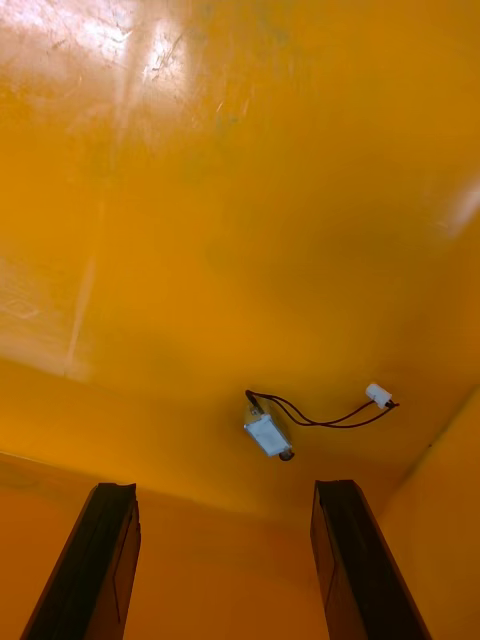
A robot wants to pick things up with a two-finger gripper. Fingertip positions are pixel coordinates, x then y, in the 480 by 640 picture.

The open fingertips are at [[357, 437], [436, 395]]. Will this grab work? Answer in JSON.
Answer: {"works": false, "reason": "misses"}

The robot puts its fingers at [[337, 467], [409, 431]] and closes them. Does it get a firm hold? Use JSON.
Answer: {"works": false, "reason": "misses"}

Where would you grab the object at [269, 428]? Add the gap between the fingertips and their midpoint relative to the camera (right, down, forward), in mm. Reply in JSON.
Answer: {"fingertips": [[238, 449], [310, 414]], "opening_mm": 34, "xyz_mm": [18, 50, 160]}

